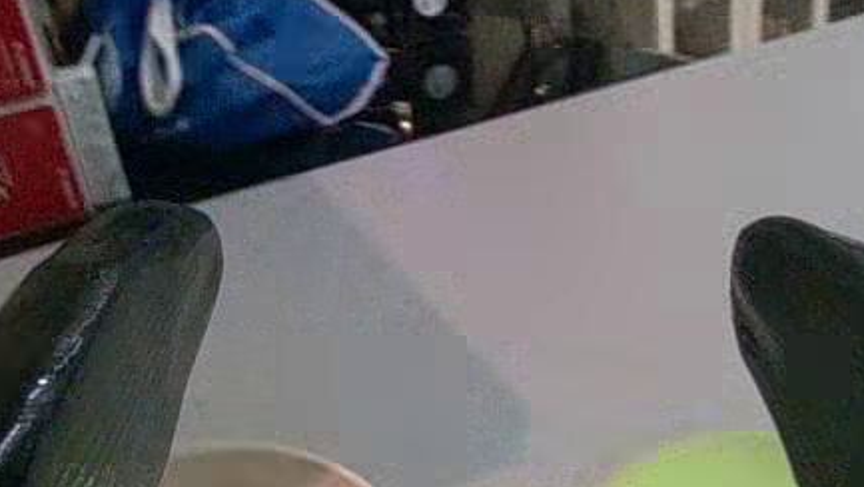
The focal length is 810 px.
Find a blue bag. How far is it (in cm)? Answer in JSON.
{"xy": [224, 54], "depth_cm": 71.8}
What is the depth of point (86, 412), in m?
0.07
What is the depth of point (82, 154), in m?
0.64
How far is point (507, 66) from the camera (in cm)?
96.1
